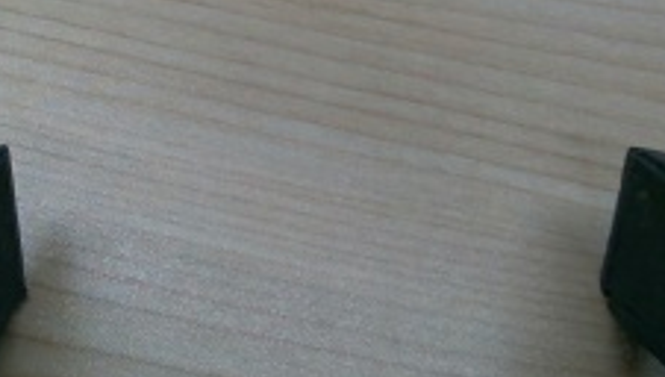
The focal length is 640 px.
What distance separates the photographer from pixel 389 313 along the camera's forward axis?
99 millimetres

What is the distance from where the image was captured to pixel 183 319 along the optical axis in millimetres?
95

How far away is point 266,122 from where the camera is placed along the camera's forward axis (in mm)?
109

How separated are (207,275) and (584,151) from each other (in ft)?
0.216

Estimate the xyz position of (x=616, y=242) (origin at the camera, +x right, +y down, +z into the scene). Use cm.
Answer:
(3.8, 0.7, 9.2)

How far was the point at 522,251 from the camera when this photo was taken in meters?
0.105

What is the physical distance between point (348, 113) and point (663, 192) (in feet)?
0.162

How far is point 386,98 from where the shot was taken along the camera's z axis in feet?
0.371

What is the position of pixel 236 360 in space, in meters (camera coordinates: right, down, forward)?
(-0.014, 0.025, 0.094)

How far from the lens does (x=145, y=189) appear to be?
0.102 metres

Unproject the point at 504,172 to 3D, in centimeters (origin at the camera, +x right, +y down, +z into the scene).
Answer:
(2.8, -0.3, 11.0)

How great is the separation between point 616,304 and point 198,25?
0.271 ft

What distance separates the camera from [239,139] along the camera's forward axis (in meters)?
0.107

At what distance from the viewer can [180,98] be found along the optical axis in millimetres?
109

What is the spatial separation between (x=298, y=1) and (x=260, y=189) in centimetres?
3.9

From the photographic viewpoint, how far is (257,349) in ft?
0.311

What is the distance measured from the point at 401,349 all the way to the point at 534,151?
0.041 m

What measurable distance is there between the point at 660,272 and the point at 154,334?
0.220 feet
